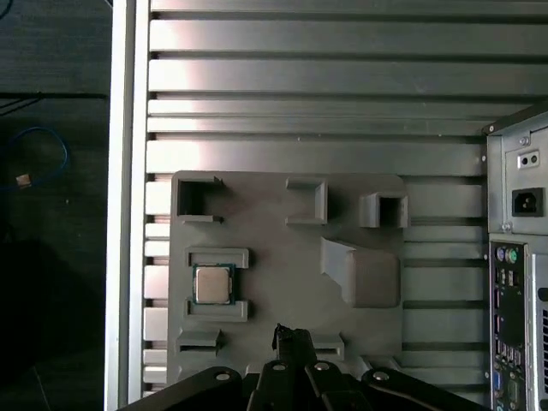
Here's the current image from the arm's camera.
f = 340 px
the cpu near 212,285 depth (from camera):
299 millimeters.
distance camera to the spot at pixel 62,190:
1167 millimeters.
range to the spot at pixel 268,268:
314 millimeters.
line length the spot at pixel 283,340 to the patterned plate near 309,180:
No patterned plate visible.
pixel of the grey fixture plate:
282,258
